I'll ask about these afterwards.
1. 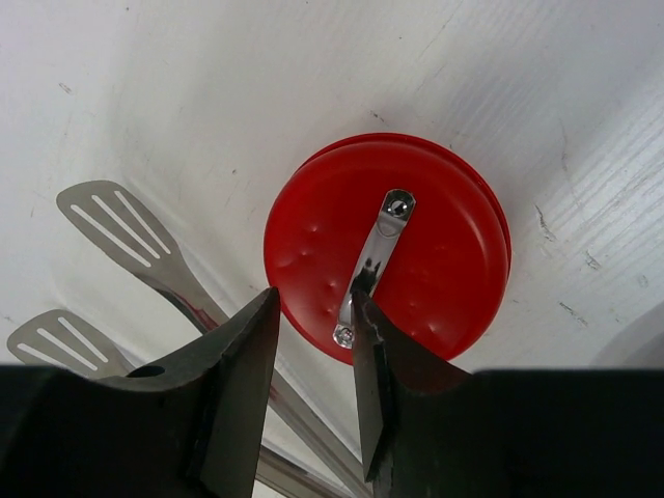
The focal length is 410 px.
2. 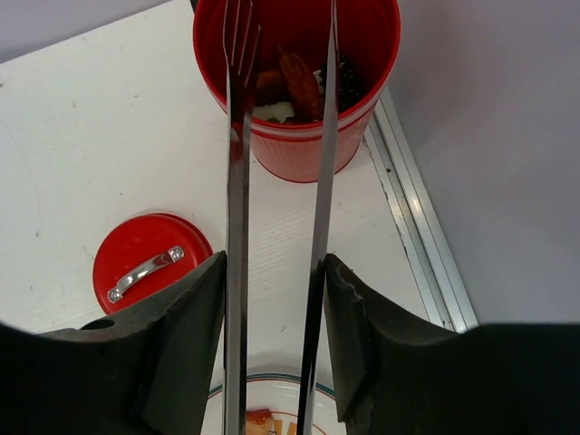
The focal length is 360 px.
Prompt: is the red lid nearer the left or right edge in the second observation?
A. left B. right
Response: A

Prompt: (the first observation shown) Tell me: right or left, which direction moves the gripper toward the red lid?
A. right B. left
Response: A

